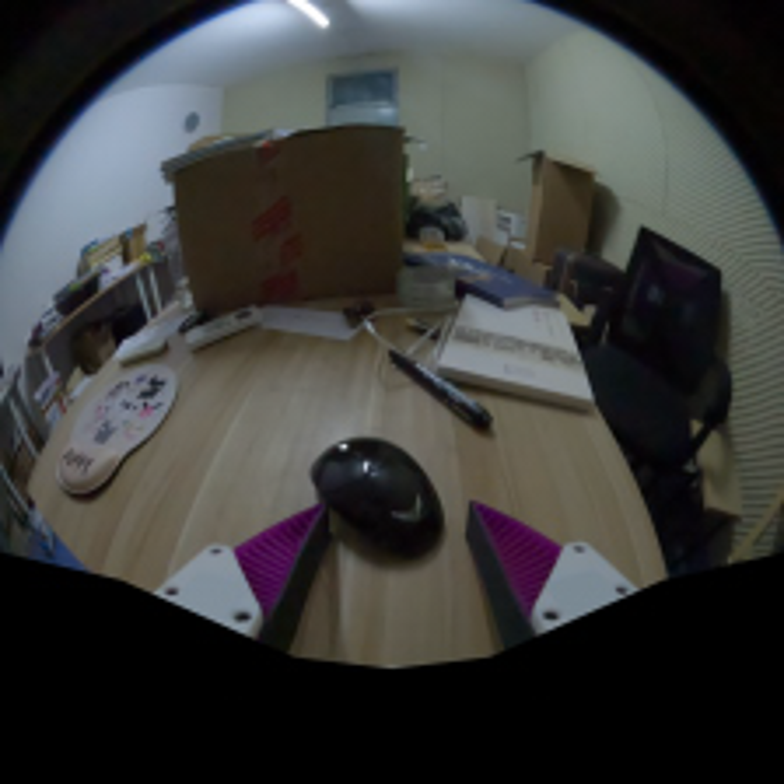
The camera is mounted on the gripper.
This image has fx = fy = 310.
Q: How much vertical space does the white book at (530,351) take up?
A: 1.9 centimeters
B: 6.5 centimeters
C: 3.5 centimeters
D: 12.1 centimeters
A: A
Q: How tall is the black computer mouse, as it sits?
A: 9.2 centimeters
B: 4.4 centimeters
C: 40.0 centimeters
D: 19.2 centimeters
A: B
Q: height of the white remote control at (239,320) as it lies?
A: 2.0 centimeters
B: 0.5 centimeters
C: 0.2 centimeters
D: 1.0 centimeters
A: A
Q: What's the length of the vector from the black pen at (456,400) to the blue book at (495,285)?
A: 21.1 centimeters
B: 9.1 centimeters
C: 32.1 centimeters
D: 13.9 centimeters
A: C
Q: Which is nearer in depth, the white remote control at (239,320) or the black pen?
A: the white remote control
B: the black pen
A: B
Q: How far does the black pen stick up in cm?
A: 1.6 centimeters
